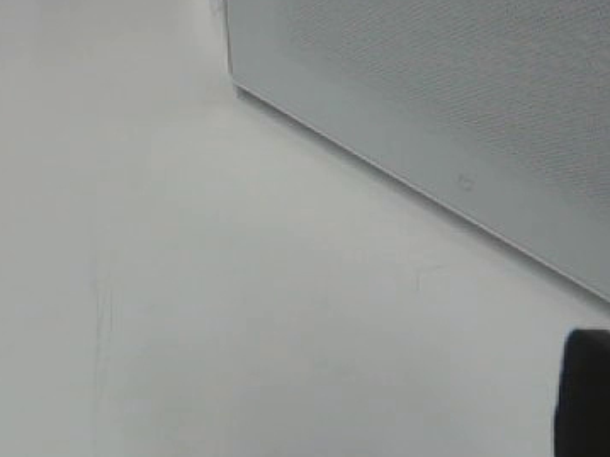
* **closer to camera (the spot at <189, 386> vs the spot at <136, 46>):** The spot at <189, 386>.
* **closest to lens, the spot at <153, 425> or the spot at <321, 253>:** The spot at <153, 425>.
* **greater camera distance (the spot at <524, 415>, the spot at <43, 104>):** The spot at <43, 104>.
* **camera range to the spot at <434, 128>:** 442 mm.
* **distance the spot at <321, 253> to the spot at <189, 386>:** 106 mm.
